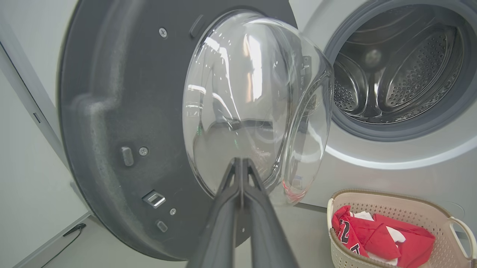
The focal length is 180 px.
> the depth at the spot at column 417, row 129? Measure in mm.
Its depth is about 388 mm.
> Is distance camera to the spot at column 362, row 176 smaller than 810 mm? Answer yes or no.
Yes.
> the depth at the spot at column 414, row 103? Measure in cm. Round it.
39 cm from the camera.
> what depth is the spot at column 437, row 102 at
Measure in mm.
It's 351 mm away.
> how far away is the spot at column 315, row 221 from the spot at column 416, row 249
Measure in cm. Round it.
About 23 cm apart.
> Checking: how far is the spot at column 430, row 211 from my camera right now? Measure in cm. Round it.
41 cm, roughly.
